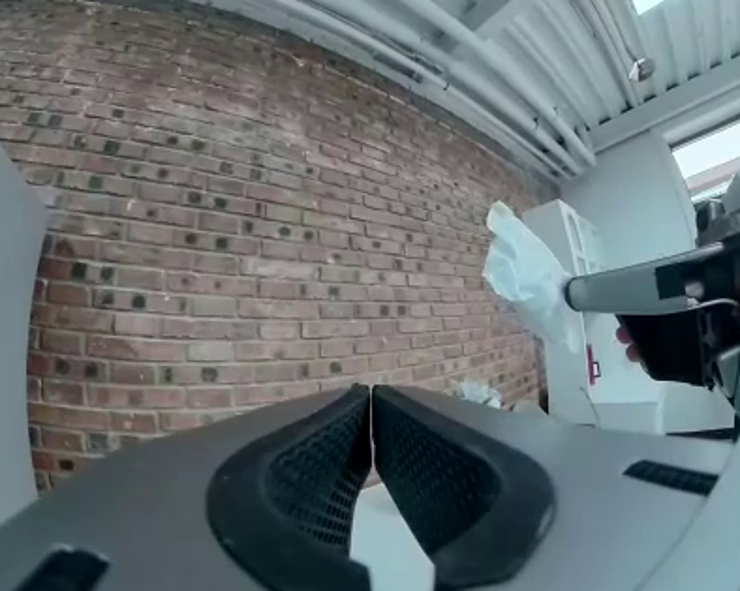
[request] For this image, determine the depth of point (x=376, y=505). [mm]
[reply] 733
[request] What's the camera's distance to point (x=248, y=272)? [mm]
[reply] 739
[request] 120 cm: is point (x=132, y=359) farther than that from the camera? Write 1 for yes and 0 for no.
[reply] 0
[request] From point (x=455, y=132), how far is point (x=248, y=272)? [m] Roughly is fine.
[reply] 1.44
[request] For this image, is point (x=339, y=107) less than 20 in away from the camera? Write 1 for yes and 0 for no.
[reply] 0
